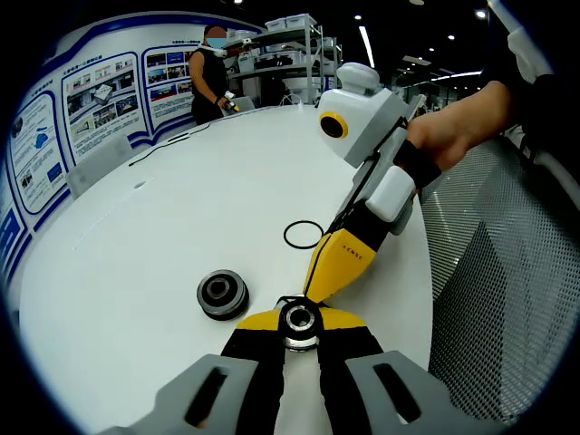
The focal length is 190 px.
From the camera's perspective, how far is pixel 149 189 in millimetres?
334

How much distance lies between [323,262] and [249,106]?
5.573 ft

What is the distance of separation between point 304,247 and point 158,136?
2.413 m

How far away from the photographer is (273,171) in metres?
0.339

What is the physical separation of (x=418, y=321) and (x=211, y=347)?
6.58 inches

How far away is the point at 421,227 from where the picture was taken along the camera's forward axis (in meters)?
0.209

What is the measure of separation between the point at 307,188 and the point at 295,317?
8.03 inches

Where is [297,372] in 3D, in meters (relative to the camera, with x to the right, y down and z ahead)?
(0.001, 0.103, 0.101)

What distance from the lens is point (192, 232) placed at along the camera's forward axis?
0.219 metres

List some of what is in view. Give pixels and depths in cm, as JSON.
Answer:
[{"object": "metal wheel", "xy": [299, 319], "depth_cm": 12.2}]

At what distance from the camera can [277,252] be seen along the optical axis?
19.0cm

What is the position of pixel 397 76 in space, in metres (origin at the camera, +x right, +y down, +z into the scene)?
(3.114, -4.483, 4.009)

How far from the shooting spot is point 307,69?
5.495 ft

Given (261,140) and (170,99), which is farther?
(170,99)

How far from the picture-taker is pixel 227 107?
1.168 m

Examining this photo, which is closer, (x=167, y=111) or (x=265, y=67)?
(x=167, y=111)

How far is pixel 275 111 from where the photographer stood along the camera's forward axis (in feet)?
3.607

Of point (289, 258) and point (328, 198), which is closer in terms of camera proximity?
point (289, 258)
